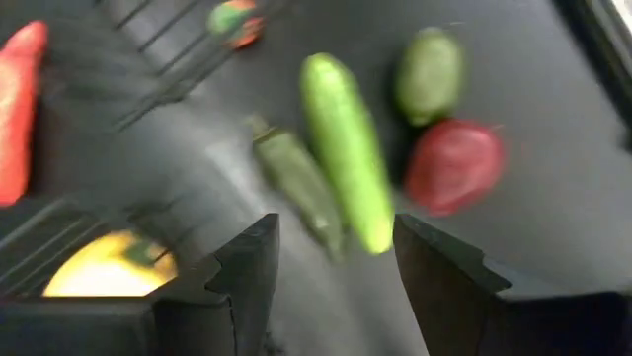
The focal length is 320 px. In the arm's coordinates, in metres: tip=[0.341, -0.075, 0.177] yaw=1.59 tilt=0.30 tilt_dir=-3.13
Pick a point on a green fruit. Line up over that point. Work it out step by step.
Green fruit: pixel (431, 69)
Going straight down, the gripper lands at: (327, 187)
Gap right in the image ≈ 0.079 m
Gap up in the image ≈ 0.093 m
Image right, in the arm's axes = (cos(yaw), sin(yaw)) = (cos(1.59), sin(1.59)) = (-0.019, 1.000)
Image up, in the arm's axes = (-sin(yaw), cos(yaw)) = (-1.000, -0.019)
Move = gap right * image right + gap up * image up = 0.079 * (-0.019, 1.000) + 0.093 * (-1.000, -0.019) = (-0.095, 0.077) m
New position = tip + move = (0.341, -0.075) + (-0.095, 0.077) = (0.246, 0.002) m
Length of the move = sqrt((-0.095)^2 + 0.077^2) = 0.122 m
Lined up to begin with (within 0.02 m)? 0.122 >= 0.02, so no
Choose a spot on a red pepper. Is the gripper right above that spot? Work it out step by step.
Red pepper: pixel (457, 164)
Going straight down, the gripper lands at: (327, 187)
Gap right in the image ≈ 0.098 m
Gap up in the image ≈ 0.019 m
Image right, in the arm's axes = (cos(yaw), sin(yaw)) = (cos(1.59), sin(1.59)) = (-0.019, 1.000)
Image up, in the arm's axes = (-sin(yaw), cos(yaw)) = (-1.000, -0.019)
Move = gap right * image right + gap up * image up = 0.098 * (-0.019, 1.000) + 0.019 * (-1.000, -0.019) = (-0.021, 0.098) m
New position = tip + move = (0.341, -0.075) + (-0.021, 0.098) = (0.320, 0.023) m
Length of the move = sqrt((-0.021)^2 + 0.098^2) = 0.100 m
Lined up (within 0.02 m)? 0.100 >= 0.02, so no
